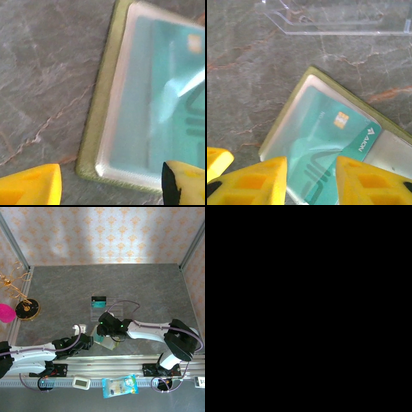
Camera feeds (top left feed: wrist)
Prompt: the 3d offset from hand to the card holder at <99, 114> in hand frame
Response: Estimate: 0.6 cm to the left, 0.1 cm up and 4.1 cm forward.

